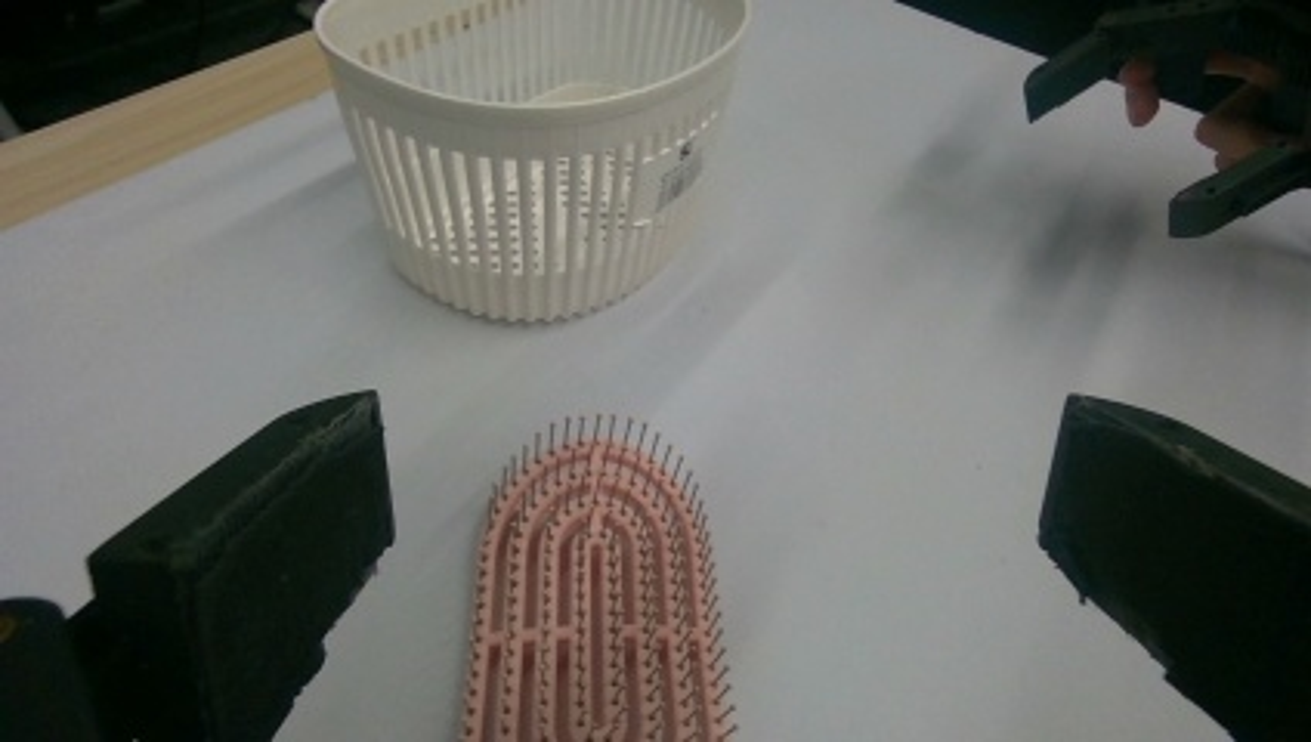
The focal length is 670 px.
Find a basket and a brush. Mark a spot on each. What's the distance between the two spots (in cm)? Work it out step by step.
Basket: at (533, 187), depth ≈ 21.8 cm
Brush: at (601, 604), depth ≈ 20.0 cm
Offset across the image ≈ 13.1 cm
Depth offset = 21.8 - 20.0 = 1.8 cm
Total distance = √(offset across the image² + depth offset²) = √(13.1² + 1.8²) = 13.2 cm
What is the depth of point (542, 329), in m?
0.279
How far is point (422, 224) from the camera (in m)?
0.237
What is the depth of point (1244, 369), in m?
0.315
